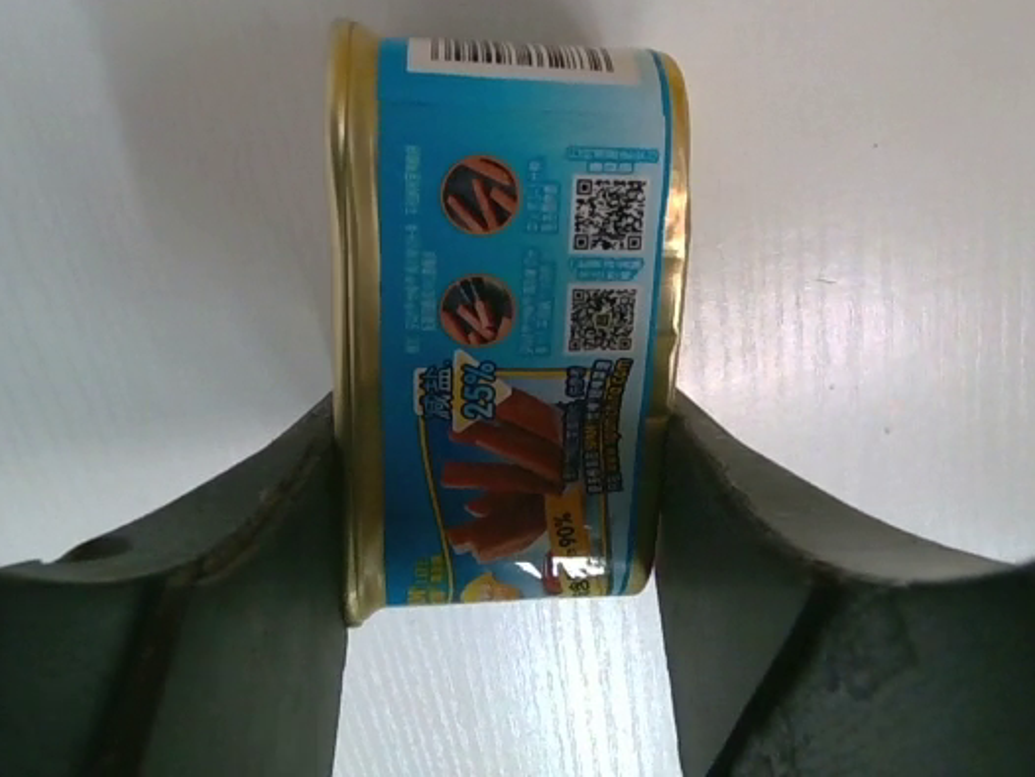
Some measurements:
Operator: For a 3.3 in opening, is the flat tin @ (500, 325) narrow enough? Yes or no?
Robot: yes
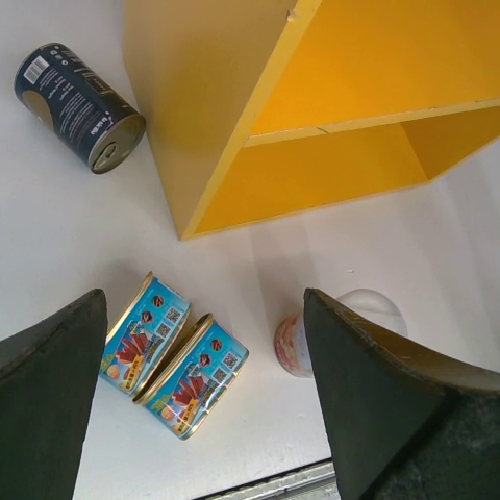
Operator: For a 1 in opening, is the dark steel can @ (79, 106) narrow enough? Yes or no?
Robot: no
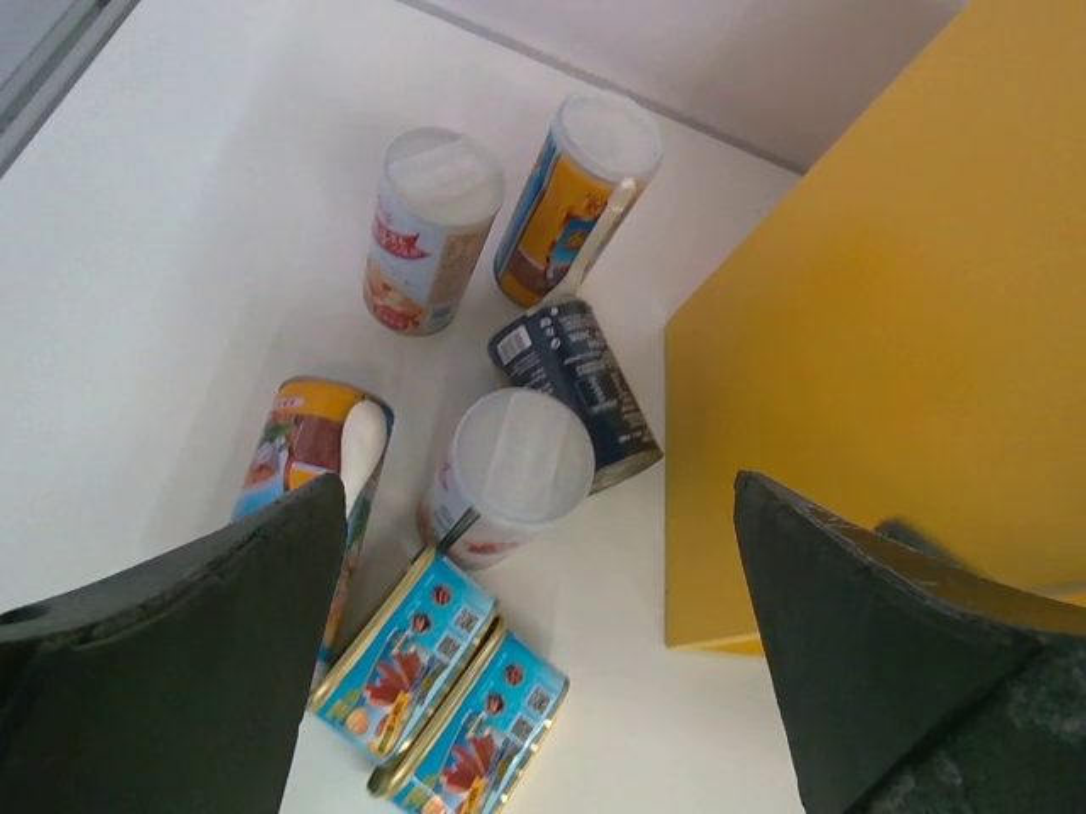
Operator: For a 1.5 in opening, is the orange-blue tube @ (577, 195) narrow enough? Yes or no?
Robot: no
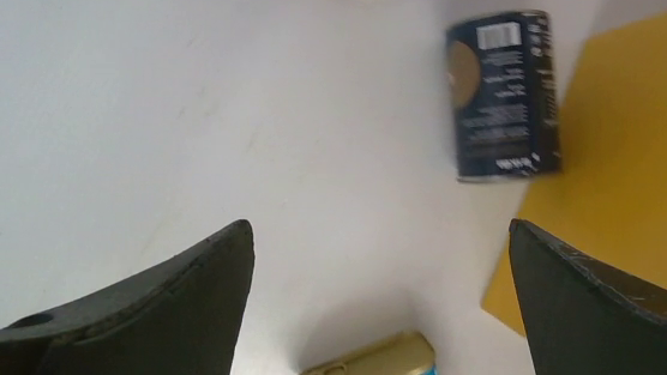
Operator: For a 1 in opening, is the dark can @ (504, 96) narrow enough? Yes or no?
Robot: no
